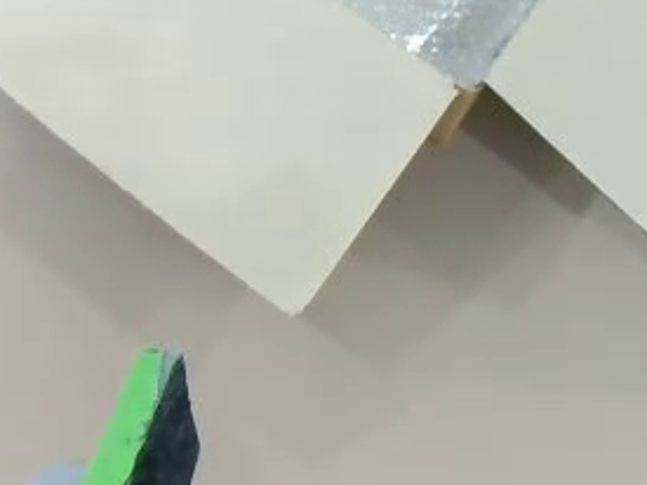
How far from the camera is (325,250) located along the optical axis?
38.8 cm

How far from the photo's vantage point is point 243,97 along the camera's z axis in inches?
15.30

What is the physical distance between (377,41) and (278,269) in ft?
0.372

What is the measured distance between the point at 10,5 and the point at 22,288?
0.158m

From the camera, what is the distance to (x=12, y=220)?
473 mm

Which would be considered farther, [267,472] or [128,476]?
[267,472]

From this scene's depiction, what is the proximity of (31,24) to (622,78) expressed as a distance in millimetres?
293

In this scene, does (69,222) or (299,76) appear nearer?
(299,76)

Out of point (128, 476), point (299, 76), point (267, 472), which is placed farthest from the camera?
point (267, 472)

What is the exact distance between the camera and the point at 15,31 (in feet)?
1.332

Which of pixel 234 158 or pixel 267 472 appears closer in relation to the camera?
pixel 234 158

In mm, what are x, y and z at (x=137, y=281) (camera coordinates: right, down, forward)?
(-103, 23, 468)

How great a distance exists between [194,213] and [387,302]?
0.413 ft

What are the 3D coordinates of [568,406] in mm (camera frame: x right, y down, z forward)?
(134, 93, 457)

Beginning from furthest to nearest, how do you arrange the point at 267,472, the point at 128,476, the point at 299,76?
the point at 267,472 > the point at 299,76 > the point at 128,476

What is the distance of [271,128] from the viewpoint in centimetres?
38.8

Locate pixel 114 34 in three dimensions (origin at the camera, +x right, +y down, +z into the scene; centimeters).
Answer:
(-10.3, -9.8, 39.7)

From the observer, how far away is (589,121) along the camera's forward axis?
1.243 feet

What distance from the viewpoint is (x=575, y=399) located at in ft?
1.500

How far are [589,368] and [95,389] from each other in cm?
27.4

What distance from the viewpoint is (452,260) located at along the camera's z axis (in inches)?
18.41

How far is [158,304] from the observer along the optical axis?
0.467 m

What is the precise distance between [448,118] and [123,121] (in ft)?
0.535
